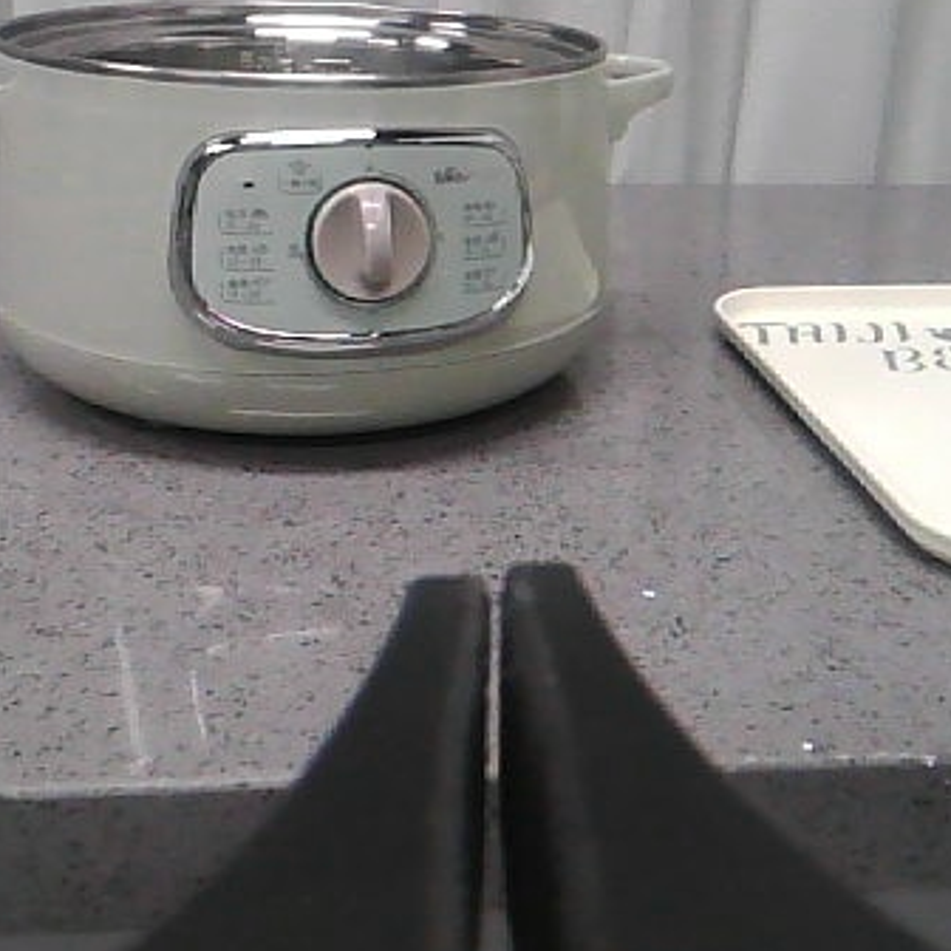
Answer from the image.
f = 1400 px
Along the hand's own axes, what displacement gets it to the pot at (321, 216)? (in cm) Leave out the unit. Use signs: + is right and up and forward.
(-4.6, -6.2, 32.0)
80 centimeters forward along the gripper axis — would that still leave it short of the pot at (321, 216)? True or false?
False.
